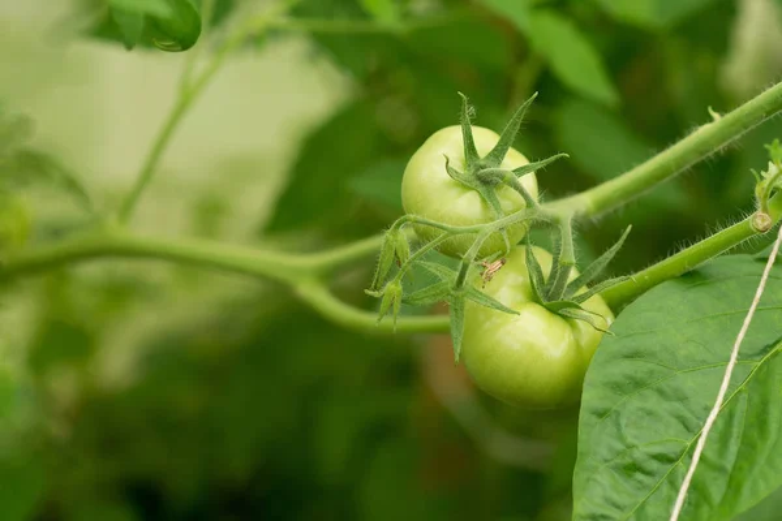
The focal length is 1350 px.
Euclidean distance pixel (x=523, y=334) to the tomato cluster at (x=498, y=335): 0.9 centimeters
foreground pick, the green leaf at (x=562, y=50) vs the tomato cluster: The tomato cluster
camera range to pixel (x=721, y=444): 45.1 centimeters
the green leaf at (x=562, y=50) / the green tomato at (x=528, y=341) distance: 28.2 centimeters
